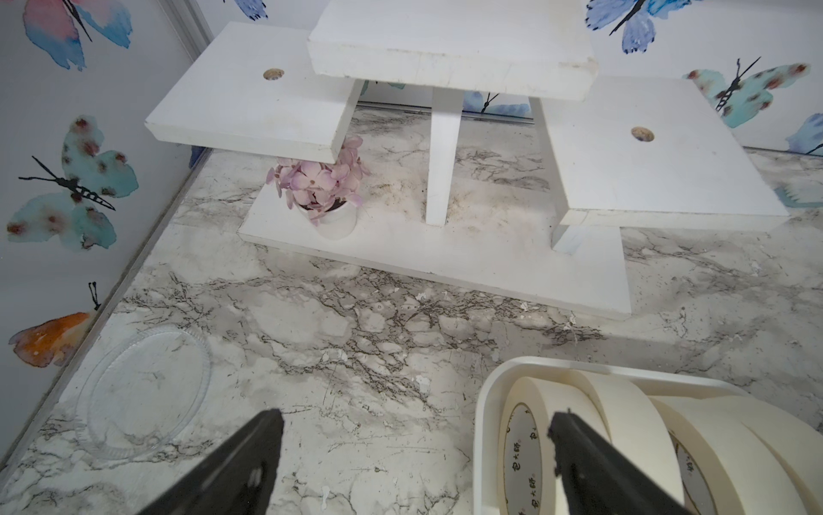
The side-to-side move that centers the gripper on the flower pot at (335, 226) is 88 mm to the left.
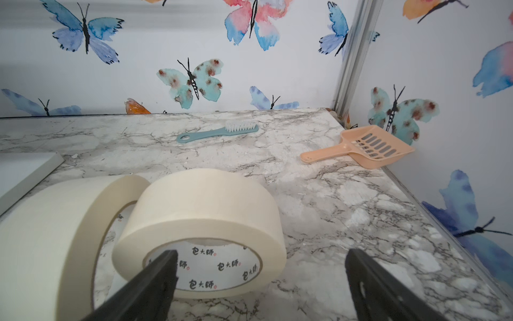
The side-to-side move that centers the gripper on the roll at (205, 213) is 30 mm to the left.
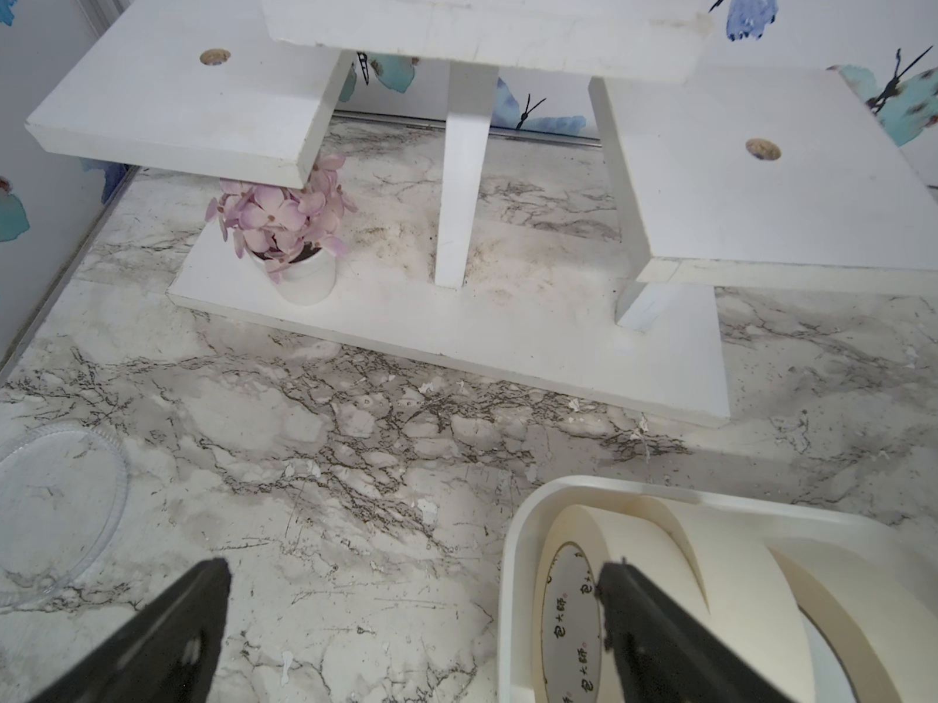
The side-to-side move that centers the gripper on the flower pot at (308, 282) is 80 mm to the left.
